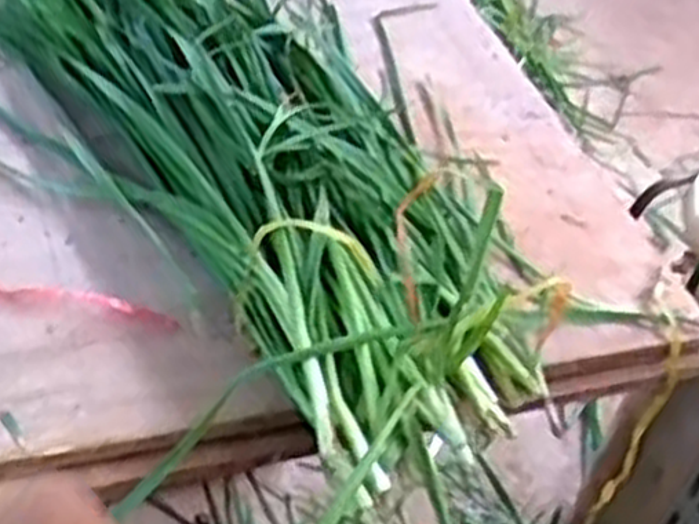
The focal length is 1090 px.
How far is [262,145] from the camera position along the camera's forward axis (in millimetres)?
519

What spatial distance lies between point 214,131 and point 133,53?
103 millimetres

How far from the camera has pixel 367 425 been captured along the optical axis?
0.448 m

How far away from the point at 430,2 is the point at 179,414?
0.362 metres

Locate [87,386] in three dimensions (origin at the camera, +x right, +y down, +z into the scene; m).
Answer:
(-0.114, 0.055, 0.469)

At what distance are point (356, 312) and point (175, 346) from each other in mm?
87

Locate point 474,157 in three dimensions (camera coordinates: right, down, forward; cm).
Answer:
(6.9, -5.8, 61.8)

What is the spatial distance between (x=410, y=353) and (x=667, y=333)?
6.42 inches

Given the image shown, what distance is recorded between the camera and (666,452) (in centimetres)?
78.3

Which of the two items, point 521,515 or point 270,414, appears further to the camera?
point 521,515

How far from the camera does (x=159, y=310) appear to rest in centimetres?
51.0

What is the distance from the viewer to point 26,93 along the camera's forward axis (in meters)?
0.598

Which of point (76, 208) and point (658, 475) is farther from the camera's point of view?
point (658, 475)

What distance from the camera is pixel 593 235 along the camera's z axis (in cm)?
60.2

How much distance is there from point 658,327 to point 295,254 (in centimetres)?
19.6

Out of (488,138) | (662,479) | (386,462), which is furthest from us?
(662,479)

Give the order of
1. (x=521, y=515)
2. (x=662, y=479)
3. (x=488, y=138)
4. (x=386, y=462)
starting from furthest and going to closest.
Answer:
(x=521, y=515) → (x=662, y=479) → (x=488, y=138) → (x=386, y=462)

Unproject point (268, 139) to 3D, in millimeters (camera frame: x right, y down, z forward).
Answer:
(-39, -58, 519)

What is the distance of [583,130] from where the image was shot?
133.8 cm

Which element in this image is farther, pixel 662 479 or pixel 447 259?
pixel 662 479

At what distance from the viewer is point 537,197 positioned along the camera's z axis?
617 mm

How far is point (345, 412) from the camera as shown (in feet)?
1.452

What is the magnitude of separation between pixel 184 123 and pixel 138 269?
0.083m
